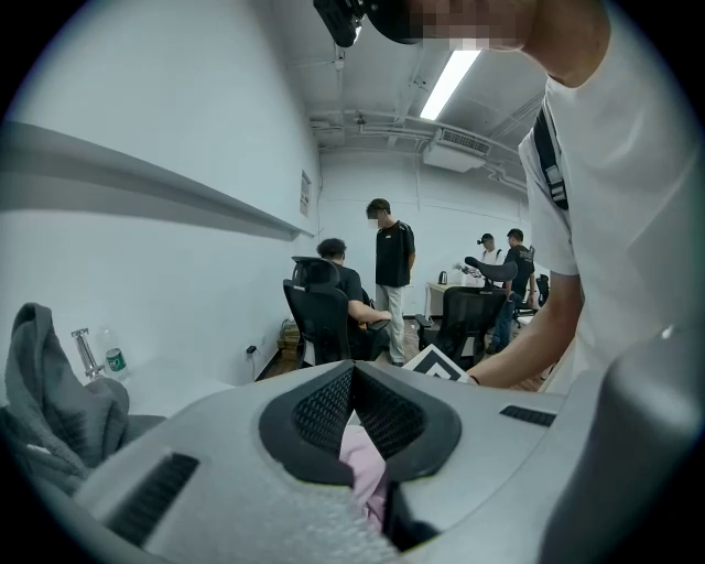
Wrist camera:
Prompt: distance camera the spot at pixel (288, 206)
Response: 4.8 feet

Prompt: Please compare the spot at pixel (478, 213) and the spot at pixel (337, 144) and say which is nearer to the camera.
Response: the spot at pixel (337, 144)

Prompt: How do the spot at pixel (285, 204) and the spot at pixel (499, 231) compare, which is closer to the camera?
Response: the spot at pixel (285, 204)

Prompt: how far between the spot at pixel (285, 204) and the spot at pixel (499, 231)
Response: 12.7 feet

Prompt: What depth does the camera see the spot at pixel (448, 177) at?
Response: 8.4 feet

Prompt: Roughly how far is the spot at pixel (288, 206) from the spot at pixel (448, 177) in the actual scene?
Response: 9.5 feet

